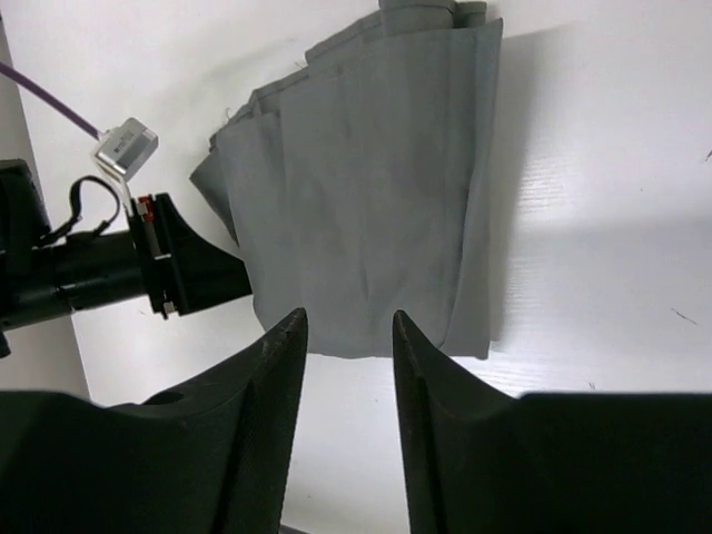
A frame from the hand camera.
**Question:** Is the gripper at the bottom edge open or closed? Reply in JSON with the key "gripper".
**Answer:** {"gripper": "open"}

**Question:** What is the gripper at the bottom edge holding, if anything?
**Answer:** Nothing

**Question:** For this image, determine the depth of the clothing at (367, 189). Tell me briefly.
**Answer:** Looks like 29.6 centimetres.

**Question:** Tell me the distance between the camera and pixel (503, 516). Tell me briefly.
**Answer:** 4.1 centimetres or so.

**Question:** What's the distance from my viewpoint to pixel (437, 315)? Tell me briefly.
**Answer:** Estimated at 29.7 centimetres.

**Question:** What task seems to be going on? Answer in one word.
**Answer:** Folding

